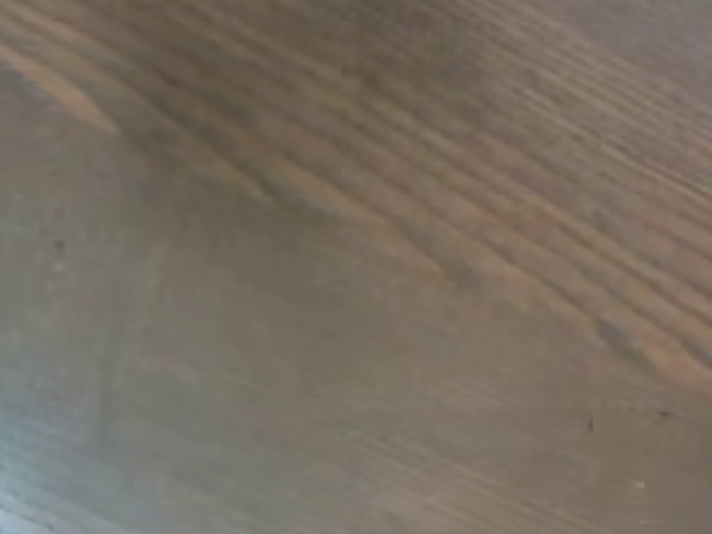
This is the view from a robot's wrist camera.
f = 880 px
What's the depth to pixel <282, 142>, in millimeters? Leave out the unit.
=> 410
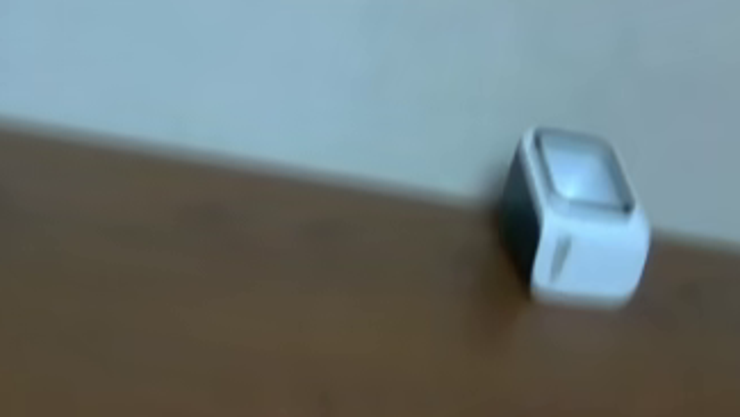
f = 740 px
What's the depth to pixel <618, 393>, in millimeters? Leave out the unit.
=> 447
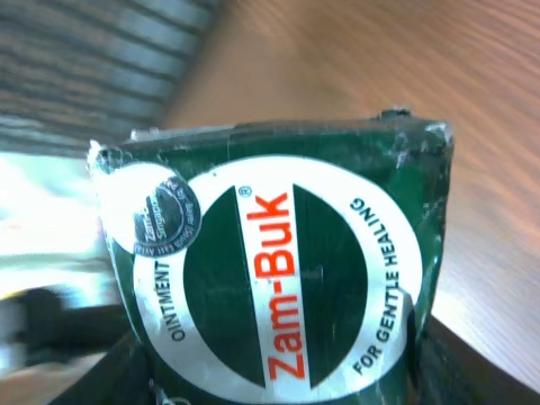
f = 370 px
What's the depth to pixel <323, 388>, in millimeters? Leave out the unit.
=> 78
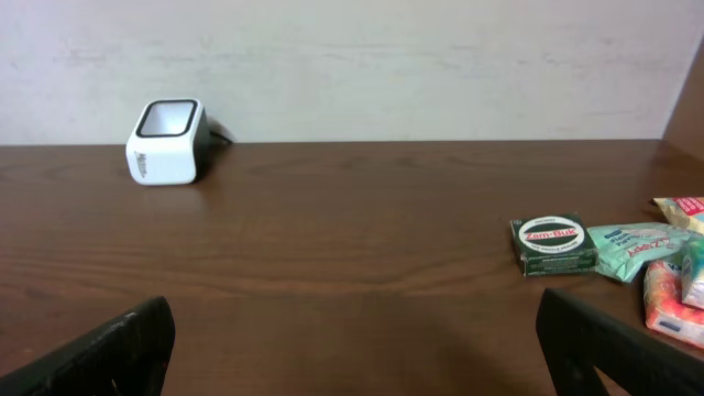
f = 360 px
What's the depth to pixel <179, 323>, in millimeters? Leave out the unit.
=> 298
